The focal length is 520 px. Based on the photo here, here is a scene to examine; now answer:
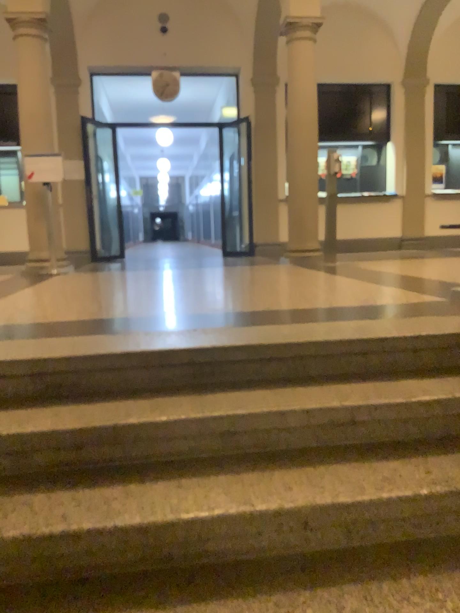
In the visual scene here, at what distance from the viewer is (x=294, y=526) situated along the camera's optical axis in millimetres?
1421

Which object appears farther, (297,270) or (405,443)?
(297,270)

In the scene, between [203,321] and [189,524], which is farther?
[203,321]

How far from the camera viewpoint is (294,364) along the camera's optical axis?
6.71 ft

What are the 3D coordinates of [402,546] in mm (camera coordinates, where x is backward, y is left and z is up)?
(-1434, -482, -684)

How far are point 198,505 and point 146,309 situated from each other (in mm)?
1548

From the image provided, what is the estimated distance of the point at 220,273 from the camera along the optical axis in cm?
448

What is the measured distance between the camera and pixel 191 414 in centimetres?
168

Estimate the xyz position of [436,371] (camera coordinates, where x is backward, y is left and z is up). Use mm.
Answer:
(-2029, -813, -281)

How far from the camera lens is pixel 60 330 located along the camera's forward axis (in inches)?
91.3

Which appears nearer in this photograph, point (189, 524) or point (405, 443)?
point (189, 524)

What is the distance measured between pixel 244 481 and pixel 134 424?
0.40m

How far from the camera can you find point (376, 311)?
2.46m

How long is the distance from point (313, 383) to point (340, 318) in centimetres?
47

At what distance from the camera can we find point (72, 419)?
166 cm

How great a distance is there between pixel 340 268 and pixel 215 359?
2718 millimetres

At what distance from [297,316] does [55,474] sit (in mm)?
1260

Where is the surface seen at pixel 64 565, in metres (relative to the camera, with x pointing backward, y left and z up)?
(-1.34, 0.43, -0.69)

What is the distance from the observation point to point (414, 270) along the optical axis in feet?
13.1

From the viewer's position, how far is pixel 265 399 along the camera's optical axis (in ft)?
5.76

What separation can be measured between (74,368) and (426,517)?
1.28 m

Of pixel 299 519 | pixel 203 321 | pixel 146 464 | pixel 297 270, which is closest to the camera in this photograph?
pixel 299 519

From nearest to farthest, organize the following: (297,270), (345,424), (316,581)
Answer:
(316,581), (345,424), (297,270)
